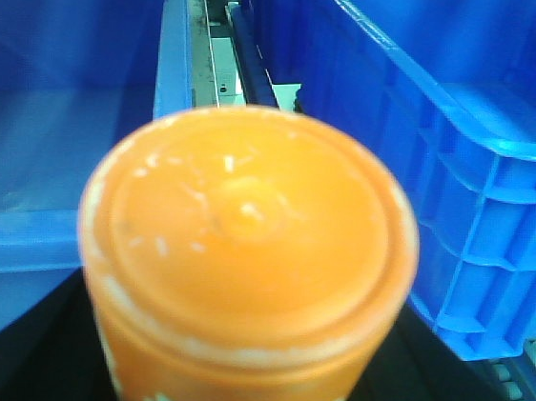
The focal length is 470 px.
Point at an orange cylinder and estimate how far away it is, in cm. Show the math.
Pixel: (249, 239)
Endpoints: (82, 258), (417, 258)
Apparent size = 417 - 82 = 335 px
Actual size ~ 5.2 cm
Distance = focal length * actual size / apparent size = 470 * 5.2 / 335 = 7.3 cm
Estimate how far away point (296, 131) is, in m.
0.089
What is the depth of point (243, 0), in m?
0.847
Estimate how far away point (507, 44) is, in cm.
61.3
